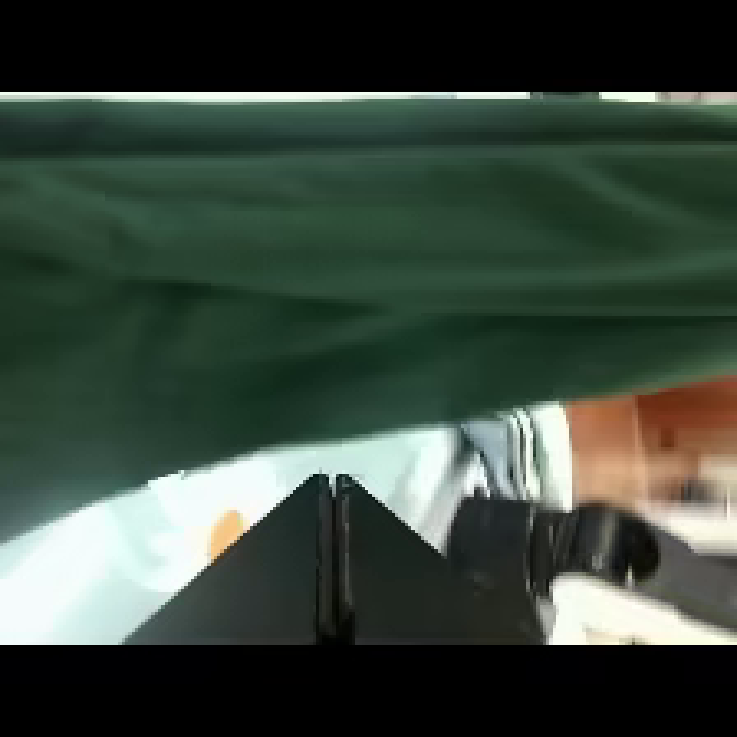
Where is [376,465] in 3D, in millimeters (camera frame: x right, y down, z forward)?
(25, 64, 603)

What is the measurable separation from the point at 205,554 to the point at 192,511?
26 mm

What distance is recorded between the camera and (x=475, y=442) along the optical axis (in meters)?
0.769

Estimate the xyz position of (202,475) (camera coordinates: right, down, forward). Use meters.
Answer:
(-0.075, 0.050, 0.423)

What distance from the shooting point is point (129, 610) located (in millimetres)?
375

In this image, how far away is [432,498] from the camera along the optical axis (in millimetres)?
694

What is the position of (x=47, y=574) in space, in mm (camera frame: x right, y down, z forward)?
(-126, 82, 336)

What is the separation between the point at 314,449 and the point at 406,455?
141mm

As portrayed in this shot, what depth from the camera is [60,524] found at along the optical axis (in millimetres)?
343

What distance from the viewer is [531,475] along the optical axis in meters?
0.786

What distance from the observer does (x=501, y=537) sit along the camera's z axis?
0.670m

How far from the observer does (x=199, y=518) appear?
16.53 inches

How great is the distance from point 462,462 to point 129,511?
0.435 m

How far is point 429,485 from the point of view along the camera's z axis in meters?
0.689

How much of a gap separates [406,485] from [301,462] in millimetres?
160

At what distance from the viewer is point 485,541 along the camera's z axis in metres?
0.676
